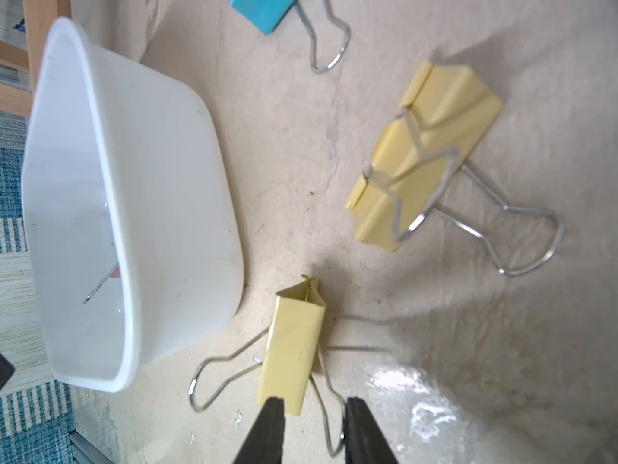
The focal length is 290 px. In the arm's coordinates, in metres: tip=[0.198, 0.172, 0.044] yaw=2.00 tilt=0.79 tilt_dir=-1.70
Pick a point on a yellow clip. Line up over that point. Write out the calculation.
Yellow clip: pixel (293, 348)
Going straight down, the gripper lands at: (370, 375)
Error right in the picture ~ -0.019 m
Error up in the picture ~ 0.013 m
Picture right, in the arm's axes = (cos(yaw), sin(yaw)) = (cos(2.00), sin(2.00)) = (-0.416, 0.909)
Picture up, in the arm's axes = (-sin(yaw), cos(yaw)) = (-0.909, -0.416)
Move = error right * picture right + error up * picture up = -0.019 * (-0.416, 0.909) + 0.013 * (-0.909, -0.416) = (-0.004, -0.023) m
New position = tip + move = (0.198, 0.172) + (-0.004, -0.023) = (0.194, 0.149) m
Distance to move = sqrt((-0.004)**2 + (-0.023)**2) = 0.023 m
Lined up before moving (within 0.02 m)? 0.023 >= 0.02, so no
